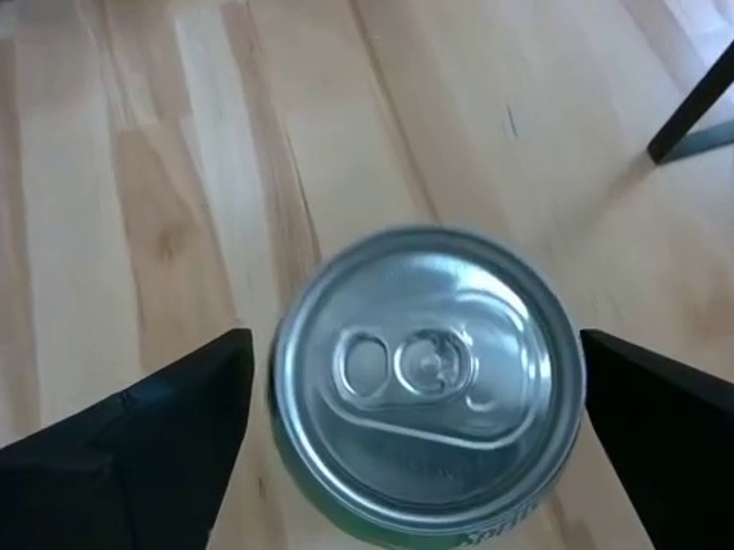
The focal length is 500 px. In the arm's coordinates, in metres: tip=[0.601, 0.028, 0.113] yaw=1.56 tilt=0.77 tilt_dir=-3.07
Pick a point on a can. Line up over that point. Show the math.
Can: at (425, 373)
Where the gripper would land: (428, 355)
Offset right in the image ≈ 0.000 m
Offset up in the image ≈ -0.005 m
Image right, in the arm's axes = (cos(yaw), sin(yaw)) = (cos(1.56), sin(1.56)) = (0.011, 1.000)
Image up, in the arm's axes = (-sin(yaw), cos(yaw)) = (-1.000, 0.011)
Move = offset right * image right + offset up * image up = 0.000 * (0.011, 1.000) + (-0.005) * (-1.000, 0.011) = (0.005, 0.000) m
Goal = tip + move = (0.601, 0.028) + (0.005, 0.000) = (0.606, 0.028) m
Distance to move = sqrt(0.005^2 + 0.000^2) = 0.005 m
Lined up before moving (within 0.02 m)? 0.005 < 0.02, so yes
